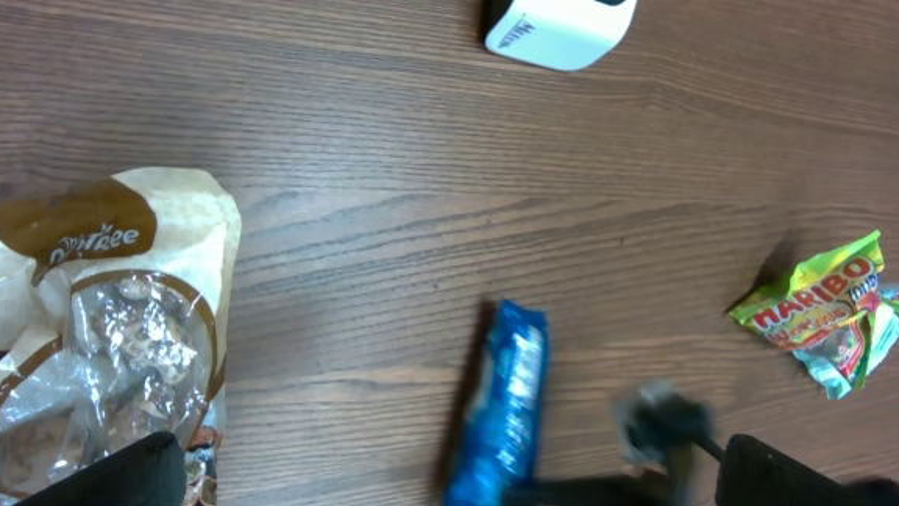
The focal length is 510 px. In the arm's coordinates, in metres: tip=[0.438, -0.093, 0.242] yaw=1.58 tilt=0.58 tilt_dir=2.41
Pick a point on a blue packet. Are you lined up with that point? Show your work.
Blue packet: at (498, 445)
Where the gripper would land: (283, 319)
Error right in the picture ≈ 0.129 m
Error up in the picture ≈ -0.082 m
Picture right, in the arm's axes = (cos(yaw), sin(yaw)) = (cos(1.58), sin(1.58)) = (-0.009, 1.000)
Picture up, in the arm's axes = (-sin(yaw), cos(yaw)) = (-1.000, -0.009)
Move = error right × picture right + error up × picture up = 0.129 × (-0.009, 1.000) + (-0.082) × (-1.000, -0.009) = (0.081, 0.130) m
Goal = tip + move = (0.438, -0.093) + (0.081, 0.130) = (0.519, 0.037) m
Distance to move = √(0.081² + 0.130²) = 0.153 m
Lined up (within 0.02 m)? 0.153 ≥ 0.02, so no
